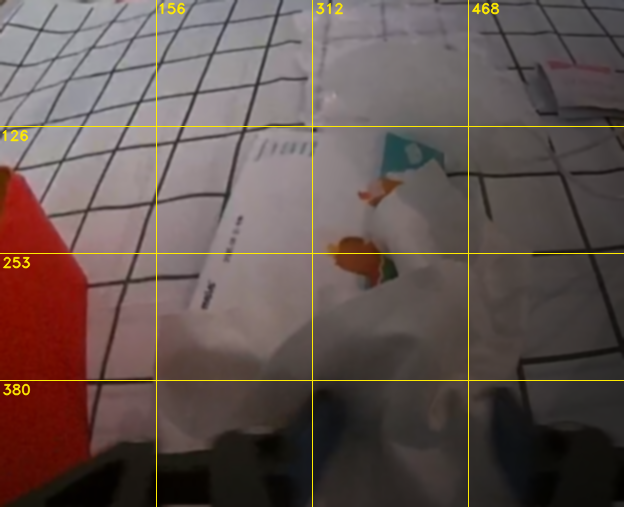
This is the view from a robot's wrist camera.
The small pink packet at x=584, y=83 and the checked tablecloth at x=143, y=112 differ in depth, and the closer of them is the small pink packet.
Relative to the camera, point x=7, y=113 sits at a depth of 35.3cm.
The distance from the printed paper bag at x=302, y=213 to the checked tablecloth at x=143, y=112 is 16.8cm.
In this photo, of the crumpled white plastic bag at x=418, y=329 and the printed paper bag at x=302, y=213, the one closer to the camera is the crumpled white plastic bag.
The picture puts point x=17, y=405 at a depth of 14.0cm.
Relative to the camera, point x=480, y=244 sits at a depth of 18.4cm.
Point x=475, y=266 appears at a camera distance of 17.7cm.
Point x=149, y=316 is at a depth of 21.0cm.
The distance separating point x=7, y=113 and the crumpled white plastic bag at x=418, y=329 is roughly 35.8cm.
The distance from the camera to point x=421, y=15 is 34.3cm.
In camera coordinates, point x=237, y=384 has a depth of 16.7cm.
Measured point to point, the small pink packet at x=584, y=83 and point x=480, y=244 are 14.7cm apart.
